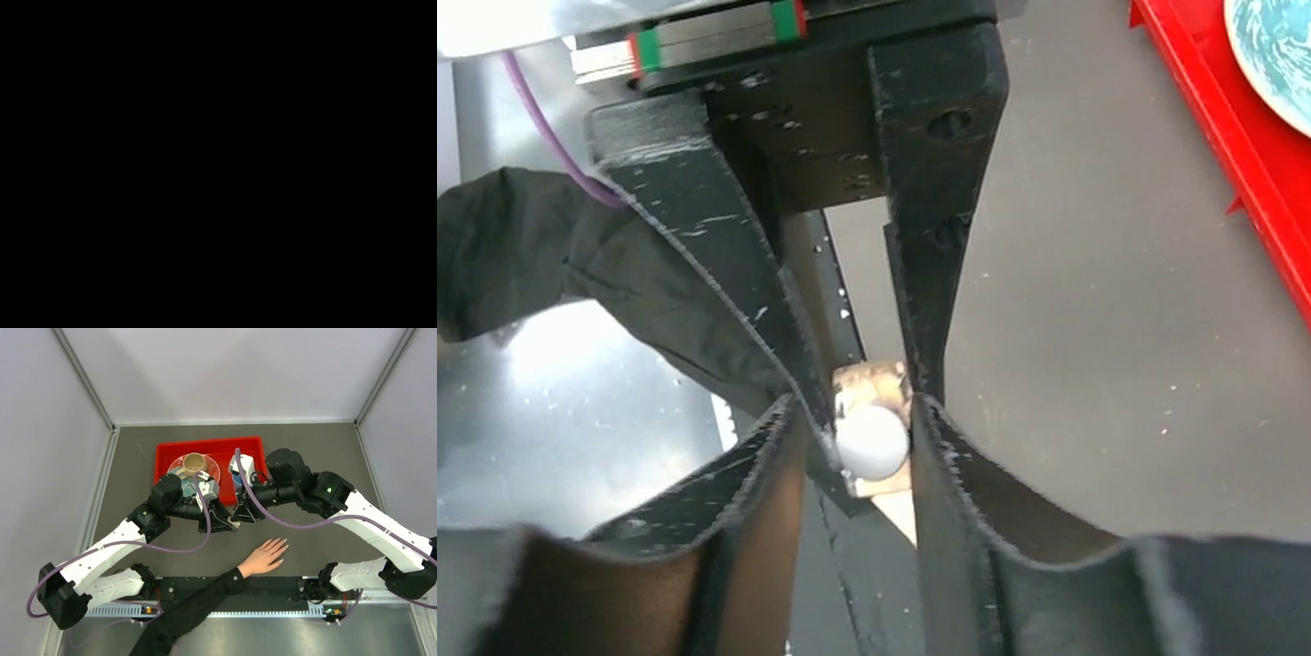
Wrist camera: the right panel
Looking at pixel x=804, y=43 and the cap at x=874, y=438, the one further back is the cap at x=874, y=438.
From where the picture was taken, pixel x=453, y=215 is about 534 mm away.
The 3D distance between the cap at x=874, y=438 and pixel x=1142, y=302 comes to 335 mm.
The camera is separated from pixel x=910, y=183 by 124 mm.
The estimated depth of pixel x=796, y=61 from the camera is 106 mm.
